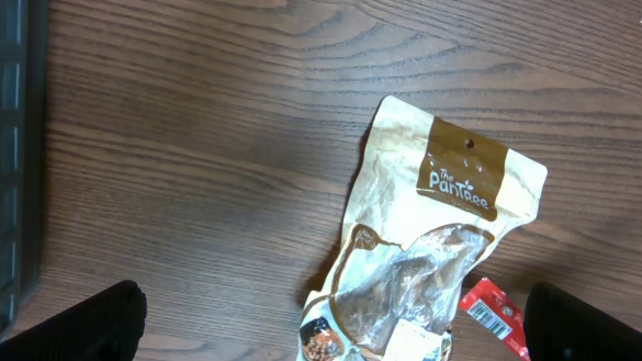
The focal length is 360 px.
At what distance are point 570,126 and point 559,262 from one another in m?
0.125

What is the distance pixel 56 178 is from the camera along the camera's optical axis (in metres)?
0.266

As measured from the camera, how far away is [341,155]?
0.915ft

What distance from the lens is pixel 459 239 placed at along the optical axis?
28.0 cm

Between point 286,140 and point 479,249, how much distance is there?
6.94 inches

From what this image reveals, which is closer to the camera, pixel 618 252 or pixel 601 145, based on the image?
pixel 601 145

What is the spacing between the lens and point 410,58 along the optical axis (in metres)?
0.266

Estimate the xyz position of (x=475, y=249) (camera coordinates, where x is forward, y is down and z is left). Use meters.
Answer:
(0.284, 0.056, -0.125)

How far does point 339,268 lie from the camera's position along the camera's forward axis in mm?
285

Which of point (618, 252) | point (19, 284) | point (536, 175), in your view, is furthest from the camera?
point (618, 252)

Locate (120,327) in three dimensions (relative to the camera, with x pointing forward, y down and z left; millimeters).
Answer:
(77, 31, 43)

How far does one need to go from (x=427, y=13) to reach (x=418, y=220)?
6.07 inches

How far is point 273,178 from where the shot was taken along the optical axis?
27.9 cm

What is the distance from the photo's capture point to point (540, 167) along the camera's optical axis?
293 millimetres

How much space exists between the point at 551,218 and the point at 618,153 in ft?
0.260

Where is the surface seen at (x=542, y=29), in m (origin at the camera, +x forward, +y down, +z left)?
(0.268, -0.117, -0.172)

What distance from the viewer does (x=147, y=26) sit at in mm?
246

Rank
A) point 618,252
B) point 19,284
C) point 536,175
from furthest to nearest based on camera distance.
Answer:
point 618,252 > point 536,175 > point 19,284

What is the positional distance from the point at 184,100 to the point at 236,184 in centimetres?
7.2

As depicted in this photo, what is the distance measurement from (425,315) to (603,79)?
24.2 centimetres

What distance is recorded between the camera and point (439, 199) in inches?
10.45

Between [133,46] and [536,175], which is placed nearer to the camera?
[133,46]
